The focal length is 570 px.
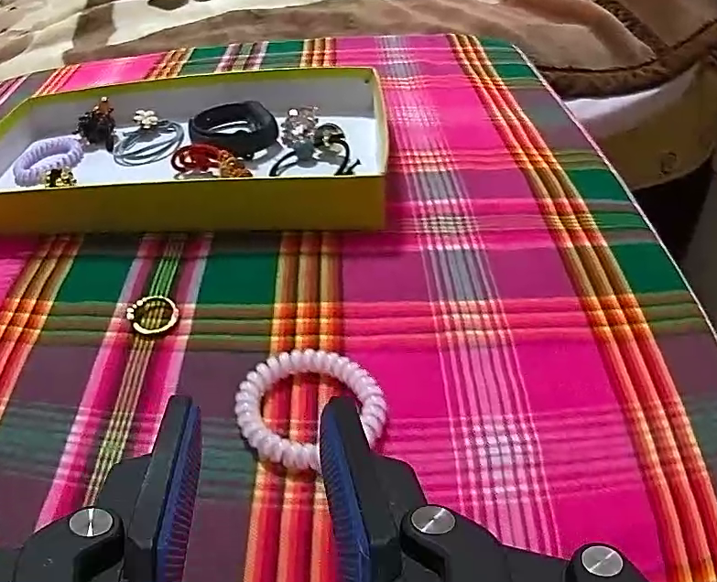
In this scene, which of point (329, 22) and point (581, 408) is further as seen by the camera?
point (329, 22)

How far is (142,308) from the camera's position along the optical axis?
249 mm

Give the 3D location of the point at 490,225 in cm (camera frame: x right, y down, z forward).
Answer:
(7.1, -3.4, 29.3)

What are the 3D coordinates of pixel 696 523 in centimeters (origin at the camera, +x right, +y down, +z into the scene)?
(12.8, 8.4, 16.8)

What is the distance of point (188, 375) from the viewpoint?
22.1 centimetres

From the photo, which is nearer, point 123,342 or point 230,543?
point 230,543

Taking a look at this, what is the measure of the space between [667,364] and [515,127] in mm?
213

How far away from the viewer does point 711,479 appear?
180 mm

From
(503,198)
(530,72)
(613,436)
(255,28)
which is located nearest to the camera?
(613,436)

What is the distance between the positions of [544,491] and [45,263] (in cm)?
26.8

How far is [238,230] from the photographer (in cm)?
29.1

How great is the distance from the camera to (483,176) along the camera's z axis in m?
0.329

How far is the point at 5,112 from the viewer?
1.453 ft

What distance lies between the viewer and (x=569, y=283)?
26.2 cm

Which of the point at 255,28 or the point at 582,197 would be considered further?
the point at 255,28

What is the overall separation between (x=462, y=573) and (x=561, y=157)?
32.6cm

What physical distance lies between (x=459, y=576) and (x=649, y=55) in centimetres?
82.7

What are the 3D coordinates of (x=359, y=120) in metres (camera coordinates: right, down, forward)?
(0.003, -0.119, 0.382)

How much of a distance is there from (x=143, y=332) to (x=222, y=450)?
0.240ft

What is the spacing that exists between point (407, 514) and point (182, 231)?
24.1 centimetres

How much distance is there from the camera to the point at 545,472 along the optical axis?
0.621ft

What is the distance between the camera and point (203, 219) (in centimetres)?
28.4

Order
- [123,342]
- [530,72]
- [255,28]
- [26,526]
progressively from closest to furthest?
[26,526]
[123,342]
[530,72]
[255,28]
